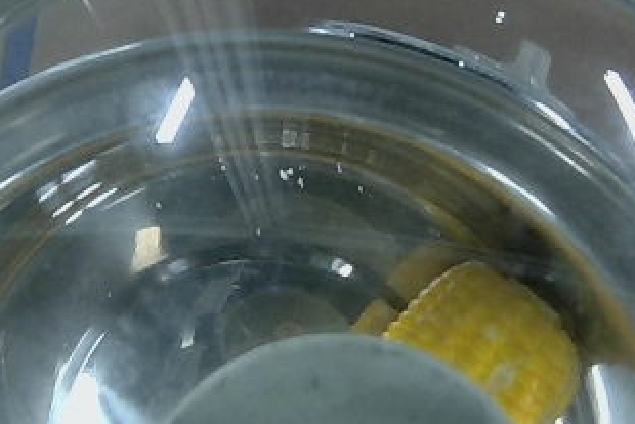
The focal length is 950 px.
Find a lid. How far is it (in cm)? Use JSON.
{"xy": [234, 128], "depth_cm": 23.4}
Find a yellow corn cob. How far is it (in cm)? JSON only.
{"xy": [476, 318], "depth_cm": 25.5}
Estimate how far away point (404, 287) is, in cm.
28.0
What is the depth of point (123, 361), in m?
0.272
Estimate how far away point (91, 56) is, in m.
0.215
